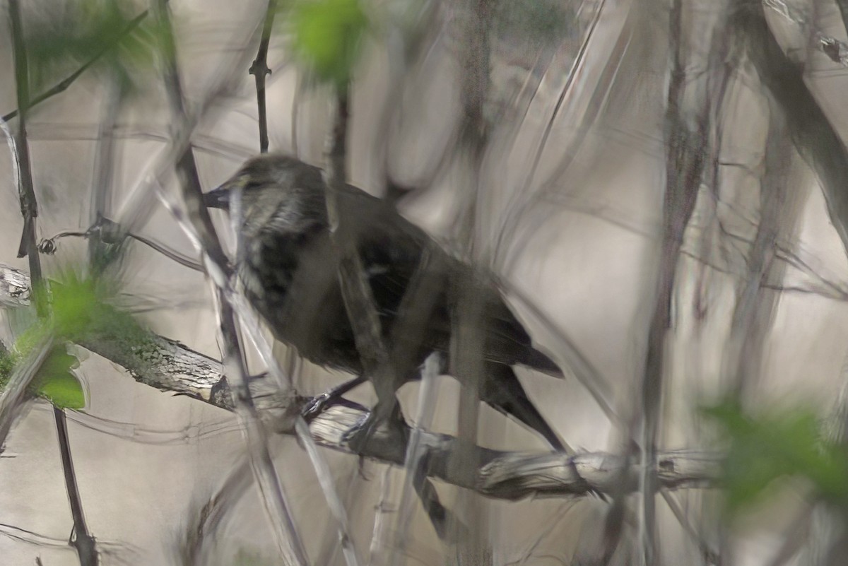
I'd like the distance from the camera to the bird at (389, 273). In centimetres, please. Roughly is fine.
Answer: 38 centimeters
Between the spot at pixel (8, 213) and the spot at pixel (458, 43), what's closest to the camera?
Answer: the spot at pixel (458, 43)
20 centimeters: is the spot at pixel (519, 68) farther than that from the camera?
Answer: yes
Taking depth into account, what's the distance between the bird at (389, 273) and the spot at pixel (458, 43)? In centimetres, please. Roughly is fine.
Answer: 9 centimeters
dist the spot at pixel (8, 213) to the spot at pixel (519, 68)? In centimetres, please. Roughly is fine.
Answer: 24 centimeters
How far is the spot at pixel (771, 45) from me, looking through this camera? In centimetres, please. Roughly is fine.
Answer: 33 centimeters
